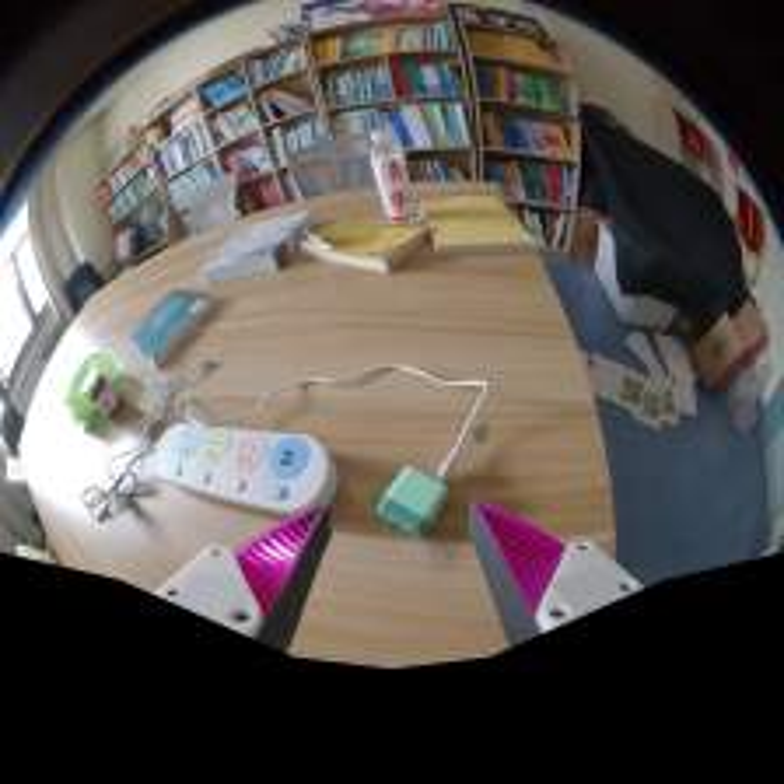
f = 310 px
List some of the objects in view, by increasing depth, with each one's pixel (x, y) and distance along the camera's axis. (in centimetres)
- green charger plug: [414, 498]; 22.0 cm
- white power strip: [278, 474]; 24.1 cm
- white bottle: [390, 169]; 43.0 cm
- teal book: [169, 323]; 46.1 cm
- yellow book: [358, 243]; 48.3 cm
- yellow book: [460, 225]; 49.4 cm
- wooden bookshelf: [463, 159]; 133.7 cm
- cardboard box: [603, 264]; 139.3 cm
- cardboard box: [586, 229]; 143.6 cm

